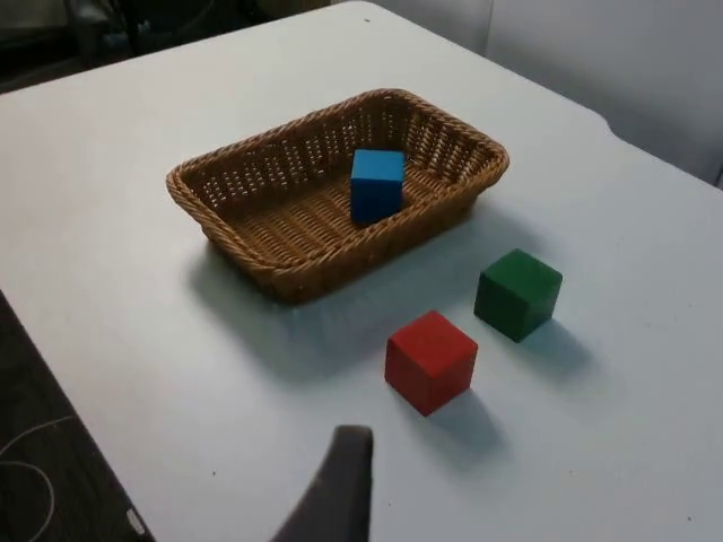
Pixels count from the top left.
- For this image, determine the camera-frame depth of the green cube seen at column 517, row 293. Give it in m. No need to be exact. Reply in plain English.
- Looking through the camera, the green cube seen at column 517, row 293 is about 0.56 meters away.
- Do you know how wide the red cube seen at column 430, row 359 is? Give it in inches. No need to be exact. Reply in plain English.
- Width-wise, the red cube seen at column 430, row 359 comes in at 3 inches.
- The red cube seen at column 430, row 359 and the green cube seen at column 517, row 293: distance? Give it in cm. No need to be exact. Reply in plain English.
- Taking depth into account, the red cube seen at column 430, row 359 and the green cube seen at column 517, row 293 are 11 centimeters apart.
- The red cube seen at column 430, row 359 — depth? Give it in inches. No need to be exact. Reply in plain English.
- From where the picture was taken, the red cube seen at column 430, row 359 is about 20 inches away.
